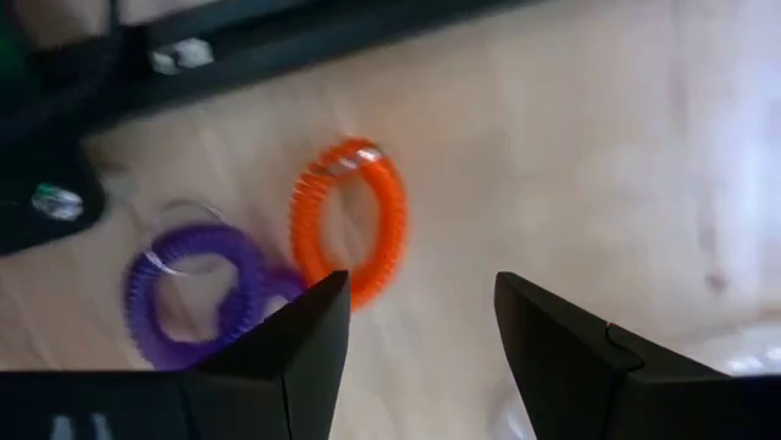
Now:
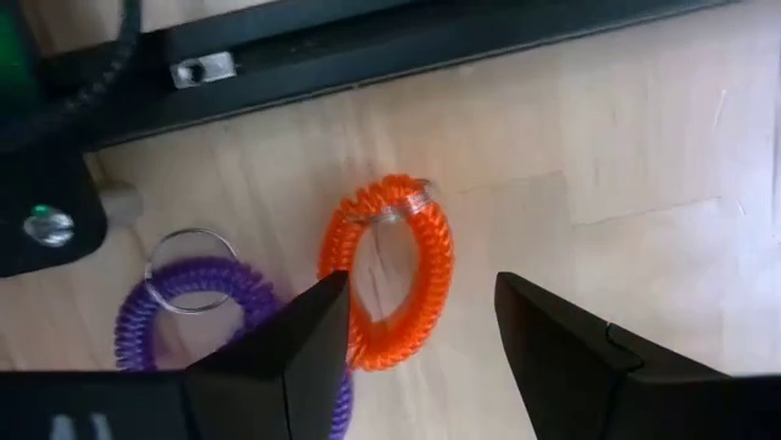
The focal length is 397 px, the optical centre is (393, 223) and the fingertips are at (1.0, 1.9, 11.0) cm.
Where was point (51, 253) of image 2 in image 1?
[61, 226]
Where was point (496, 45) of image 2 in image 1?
[433, 18]
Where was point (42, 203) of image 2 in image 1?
[45, 181]
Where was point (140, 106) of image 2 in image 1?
[130, 93]
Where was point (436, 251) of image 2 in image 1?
[394, 207]
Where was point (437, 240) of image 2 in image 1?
[395, 197]
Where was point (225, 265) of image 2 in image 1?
[217, 231]
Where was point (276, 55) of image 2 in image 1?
[247, 40]
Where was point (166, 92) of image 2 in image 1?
[154, 79]
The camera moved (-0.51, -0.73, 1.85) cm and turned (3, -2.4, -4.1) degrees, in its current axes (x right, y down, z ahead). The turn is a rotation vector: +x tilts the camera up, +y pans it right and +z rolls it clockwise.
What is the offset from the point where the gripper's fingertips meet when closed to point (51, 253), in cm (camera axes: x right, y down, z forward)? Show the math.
In image 1: (61, 226)
Lens distortion: small
With the camera's turn undone = (61, 226) rotated by (-3, 2.4, 4.1) degrees = (88, 224)
Disparity in x = 88 - 51 = 37 px
Pixels from centre = 88 - 393 = -305 px
Depth = (focal length * move right - pixels from centre * move ahead) / disparity = (397 * (-0.51) - (-305) * 1.85) / 37 = (-202.47 - (-564.25)) / 37 = 361.78 / 37 = 9.8 cm
Right of the camera ~ -8.6 cm
Down from the camera ~ 0.8 cm
From the fingertips = (right, down, depth) - fingertips = (-8.6, 0.8, 9.8) - (1.0, 1.9, 11.0) = (-9.6, -1.1, -1.2) cm
Between the fingers? no
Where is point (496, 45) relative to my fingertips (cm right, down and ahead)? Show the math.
In image 1: (433, 18)
Lens distortion: small
With the camera's turn undone = (433, 18) rotated by (-3, 2.4, 4.1) degrees = (462, 46)
Disparity in x = 462 - 496 = -34 px
Pixels from centre = 462 - 393 = 69 px
Depth = (focal length * move right - pixels from centre * move ahead) / disparity = (397 * (-0.51) - 69 * 1.85) / (-34) = (-202.47 - 127.65) / (-34) = -330.12 / (-34) = 9.7 cm
Right of the camera = (x - centre x) * depth / focal length = (496 - 393) * 9.7 / 397 = 2.5 cm
Down from the camera = (y - centre y) * depth / focal length = (45 - 223) * 9.7 / 397 = -4.3 cm
From the fingertips = (right, down, depth) - fingertips = (2.5, -4.3, 9.7) - (1.0, 1.9, 11.0) = (1.5, -6.2, -1.3) cm
Between the fingers? no
